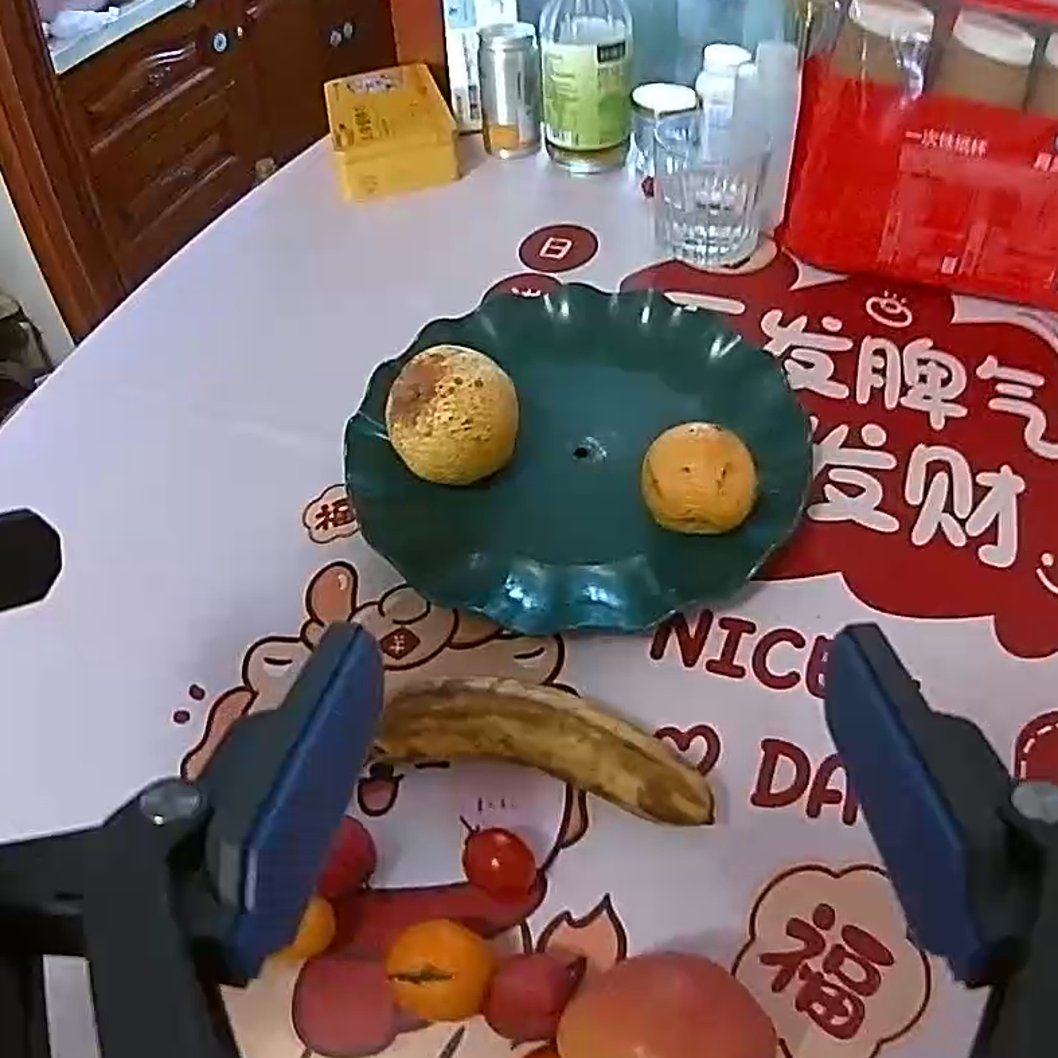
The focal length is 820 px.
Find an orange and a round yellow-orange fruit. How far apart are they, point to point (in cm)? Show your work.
Orange: at (438, 965), depth ≈ 23.2 cm
Round yellow-orange fruit: at (453, 401), depth ≈ 39.0 cm
Gap across the image ≈ 19.6 cm
Depth gap = 39.0 - 23.2 = 15.8 cm
Total distance = √(gap across the image² + depth gap²) = √(19.6² + 15.8²) = 25.2 cm
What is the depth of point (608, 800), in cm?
29.5
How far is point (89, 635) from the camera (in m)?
0.356
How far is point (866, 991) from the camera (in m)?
0.248
